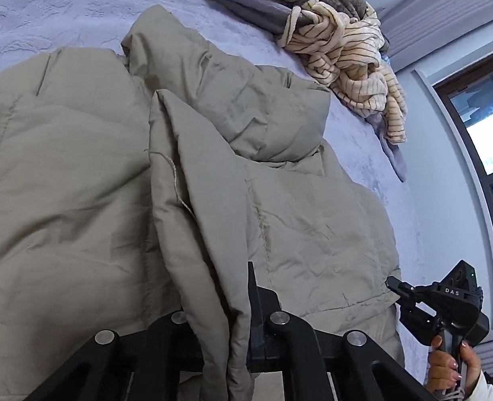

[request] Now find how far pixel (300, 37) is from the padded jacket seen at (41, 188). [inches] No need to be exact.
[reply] 22 in
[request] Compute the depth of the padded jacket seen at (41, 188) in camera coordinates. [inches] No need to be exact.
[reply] 4 in
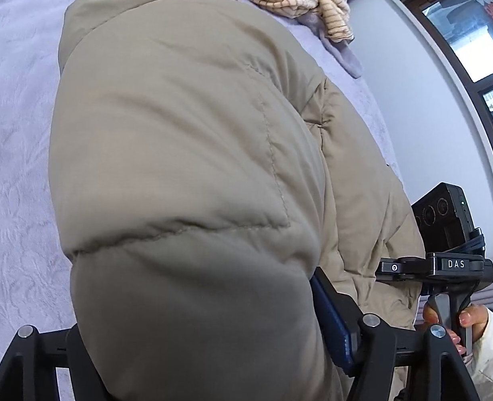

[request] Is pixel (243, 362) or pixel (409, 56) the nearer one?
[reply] Pixel (243, 362)
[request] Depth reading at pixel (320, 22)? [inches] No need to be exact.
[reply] 21 in
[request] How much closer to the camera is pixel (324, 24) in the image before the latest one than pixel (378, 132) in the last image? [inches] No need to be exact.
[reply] 5 in
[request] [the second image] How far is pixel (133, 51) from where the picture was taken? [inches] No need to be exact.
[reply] 3 in
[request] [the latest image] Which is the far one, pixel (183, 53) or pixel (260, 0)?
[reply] Pixel (260, 0)
